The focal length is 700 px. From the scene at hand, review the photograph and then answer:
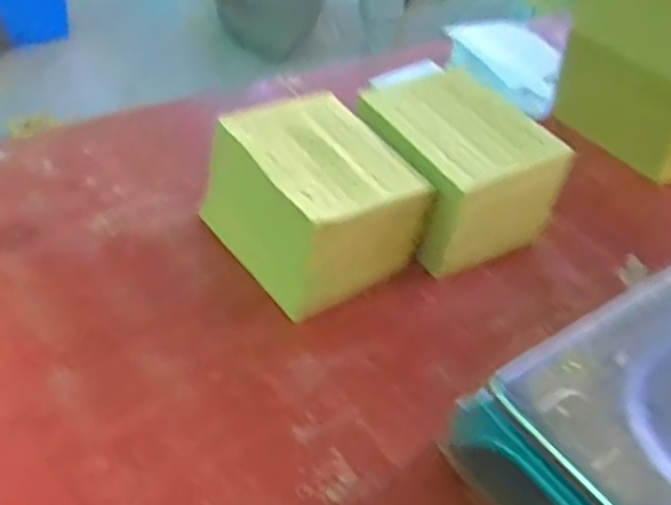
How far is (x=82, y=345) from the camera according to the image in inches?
20.79

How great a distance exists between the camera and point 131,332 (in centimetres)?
54.2

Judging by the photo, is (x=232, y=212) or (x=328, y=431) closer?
(x=328, y=431)

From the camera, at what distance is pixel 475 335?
57.4 centimetres

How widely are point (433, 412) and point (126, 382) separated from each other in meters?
0.225

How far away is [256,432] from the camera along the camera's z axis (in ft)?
1.591

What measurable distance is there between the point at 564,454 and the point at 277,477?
0.187 metres

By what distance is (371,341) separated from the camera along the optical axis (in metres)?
0.552

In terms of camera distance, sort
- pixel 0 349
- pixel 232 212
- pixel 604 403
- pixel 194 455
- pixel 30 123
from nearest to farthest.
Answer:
pixel 604 403
pixel 194 455
pixel 0 349
pixel 232 212
pixel 30 123

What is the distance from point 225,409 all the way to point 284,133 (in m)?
0.226

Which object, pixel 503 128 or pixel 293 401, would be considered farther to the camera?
pixel 503 128

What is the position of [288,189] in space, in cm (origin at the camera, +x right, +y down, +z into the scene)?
(-3.6, -4.7, 52.6)

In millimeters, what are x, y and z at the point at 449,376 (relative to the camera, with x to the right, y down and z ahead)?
(88, 96, 537)

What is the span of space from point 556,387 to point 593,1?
47.8 cm

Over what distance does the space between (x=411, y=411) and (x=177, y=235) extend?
0.262 m

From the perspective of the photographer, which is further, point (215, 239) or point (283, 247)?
point (215, 239)

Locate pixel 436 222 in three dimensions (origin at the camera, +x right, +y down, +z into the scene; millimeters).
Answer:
(84, -25, 578)

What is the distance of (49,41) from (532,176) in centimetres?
224.2

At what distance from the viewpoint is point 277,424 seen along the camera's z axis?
493mm

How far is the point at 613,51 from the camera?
731mm

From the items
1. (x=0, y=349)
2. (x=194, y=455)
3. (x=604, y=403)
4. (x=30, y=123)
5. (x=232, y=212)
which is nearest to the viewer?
(x=604, y=403)

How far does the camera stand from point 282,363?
528 millimetres

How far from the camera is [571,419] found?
0.392 m
